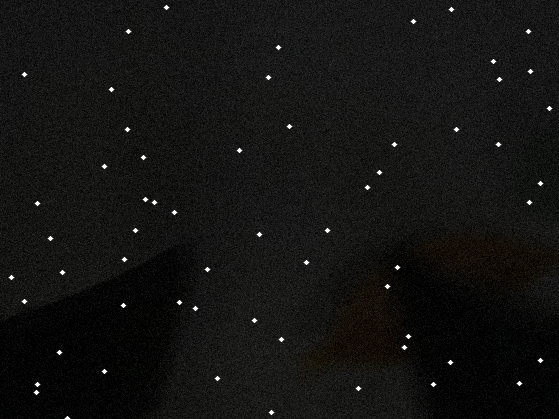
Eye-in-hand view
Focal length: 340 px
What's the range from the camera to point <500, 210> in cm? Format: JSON {"estimate_cm": 37.3}
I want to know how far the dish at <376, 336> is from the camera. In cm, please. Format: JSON {"estimate_cm": 32.4}
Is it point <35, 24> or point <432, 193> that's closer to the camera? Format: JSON {"estimate": "point <35, 24>"}
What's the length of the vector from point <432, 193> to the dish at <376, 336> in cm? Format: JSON {"estimate_cm": 15.8}
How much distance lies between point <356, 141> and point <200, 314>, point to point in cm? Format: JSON {"estimate_cm": 22.3}
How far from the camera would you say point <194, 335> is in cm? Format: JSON {"estimate_cm": 30.8}
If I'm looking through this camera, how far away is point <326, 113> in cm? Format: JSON {"estimate_cm": 33.5}
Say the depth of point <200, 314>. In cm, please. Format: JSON {"estimate_cm": 30.9}
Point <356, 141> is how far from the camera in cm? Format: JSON {"estimate_cm": 34.1}
